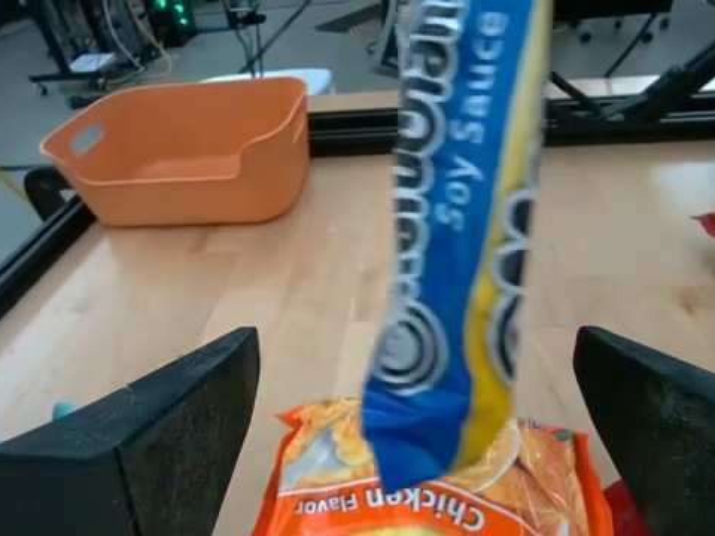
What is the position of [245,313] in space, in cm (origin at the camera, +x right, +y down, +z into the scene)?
(-7.5, 3.0, 32.5)

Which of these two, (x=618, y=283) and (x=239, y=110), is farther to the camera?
(x=239, y=110)

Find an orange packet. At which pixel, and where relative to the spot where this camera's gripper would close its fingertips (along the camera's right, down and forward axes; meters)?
(437, 508), offset (0.016, 0.071, 0.071)

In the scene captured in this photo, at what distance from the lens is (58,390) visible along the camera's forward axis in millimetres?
292

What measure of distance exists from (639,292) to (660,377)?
25.3cm

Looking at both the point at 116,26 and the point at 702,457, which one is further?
the point at 116,26

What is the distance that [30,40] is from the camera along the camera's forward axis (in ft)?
16.476

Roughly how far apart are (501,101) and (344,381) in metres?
0.215

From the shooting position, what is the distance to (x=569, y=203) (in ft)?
1.251

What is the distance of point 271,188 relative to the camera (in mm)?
386

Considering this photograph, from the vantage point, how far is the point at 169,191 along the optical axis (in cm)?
38.4

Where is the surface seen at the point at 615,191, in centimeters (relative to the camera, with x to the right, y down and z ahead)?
(21.3, -6.3, 38.7)

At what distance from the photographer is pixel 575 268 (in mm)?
320

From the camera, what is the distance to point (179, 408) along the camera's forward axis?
7.3 cm

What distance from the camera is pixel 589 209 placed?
373 millimetres

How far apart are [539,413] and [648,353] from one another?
167 millimetres

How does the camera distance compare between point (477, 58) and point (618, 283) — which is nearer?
point (477, 58)

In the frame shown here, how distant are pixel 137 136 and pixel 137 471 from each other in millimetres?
485
